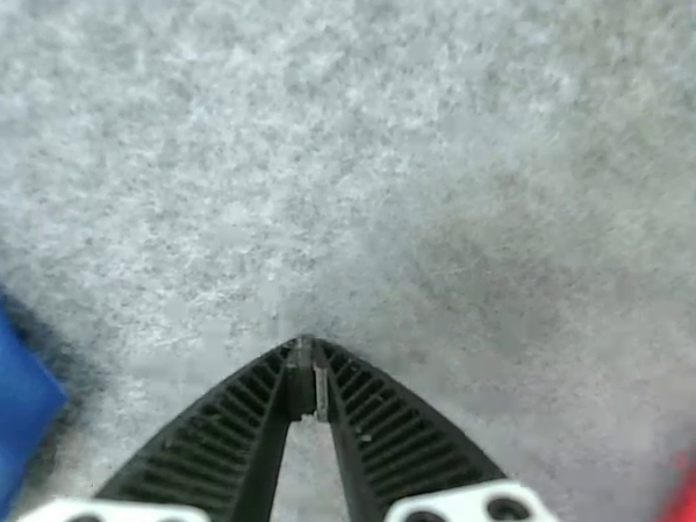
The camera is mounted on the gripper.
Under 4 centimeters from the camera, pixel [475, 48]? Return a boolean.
false
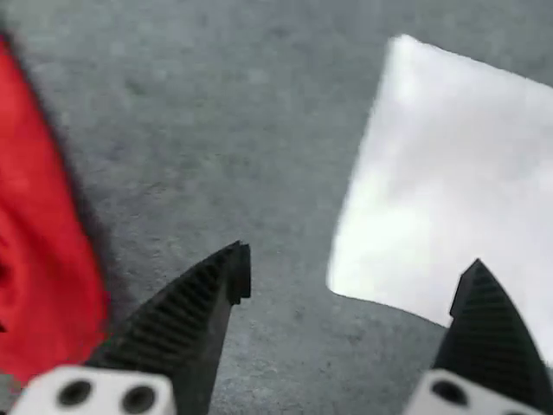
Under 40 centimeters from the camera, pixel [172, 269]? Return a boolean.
true
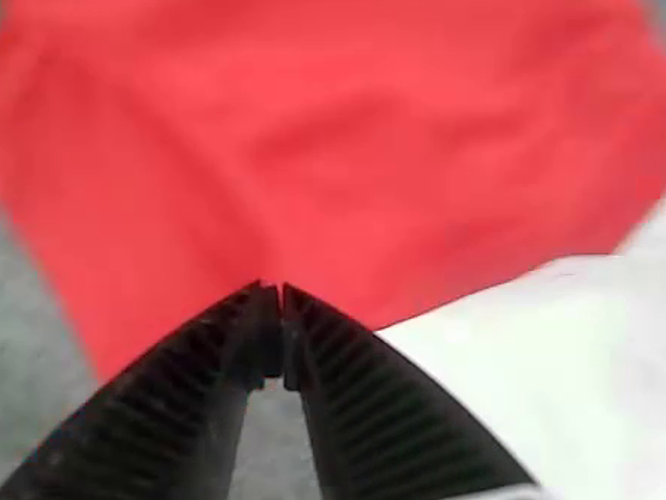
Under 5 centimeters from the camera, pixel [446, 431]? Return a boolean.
false
